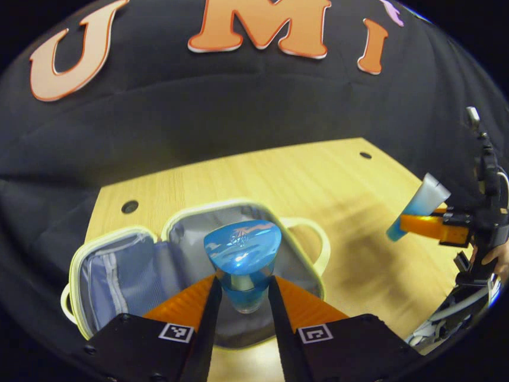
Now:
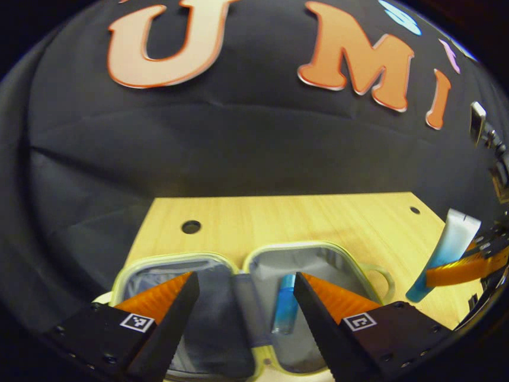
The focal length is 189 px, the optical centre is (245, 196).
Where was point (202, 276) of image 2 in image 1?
[135, 250]
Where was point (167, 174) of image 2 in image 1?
[99, 164]
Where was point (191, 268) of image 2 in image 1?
[126, 244]
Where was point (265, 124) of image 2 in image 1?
[168, 96]
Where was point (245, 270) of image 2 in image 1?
[164, 237]
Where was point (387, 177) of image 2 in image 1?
[324, 125]
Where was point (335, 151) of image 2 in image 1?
[252, 106]
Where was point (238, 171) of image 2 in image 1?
[158, 146]
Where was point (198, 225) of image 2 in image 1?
[136, 203]
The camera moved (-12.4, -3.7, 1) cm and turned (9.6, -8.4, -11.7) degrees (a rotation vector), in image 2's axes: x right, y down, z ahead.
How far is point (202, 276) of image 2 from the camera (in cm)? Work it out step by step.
In image 1: (135, 250)
Lens distortion: too large to triangulate
Depth ≈ 32.8 cm
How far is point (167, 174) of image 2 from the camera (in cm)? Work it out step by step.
In image 1: (99, 164)
Lens distortion: too large to triangulate
Depth ≈ 50.8 cm
